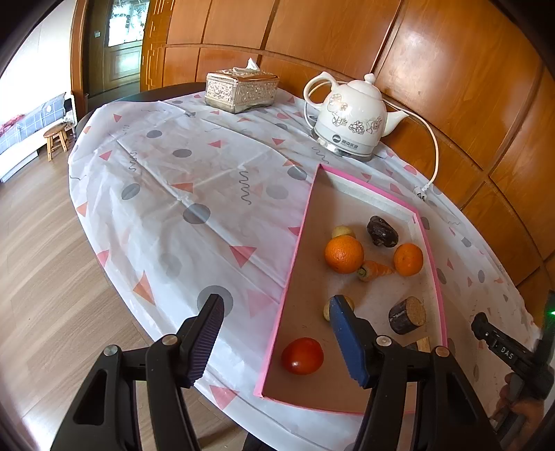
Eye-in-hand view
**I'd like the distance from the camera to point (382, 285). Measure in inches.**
8.5

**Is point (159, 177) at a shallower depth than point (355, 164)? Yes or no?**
yes

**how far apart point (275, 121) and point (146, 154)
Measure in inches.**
11.8

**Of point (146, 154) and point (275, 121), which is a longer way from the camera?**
point (275, 121)

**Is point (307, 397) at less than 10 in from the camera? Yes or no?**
yes

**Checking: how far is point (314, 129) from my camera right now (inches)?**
17.2

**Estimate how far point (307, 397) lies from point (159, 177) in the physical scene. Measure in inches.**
11.4

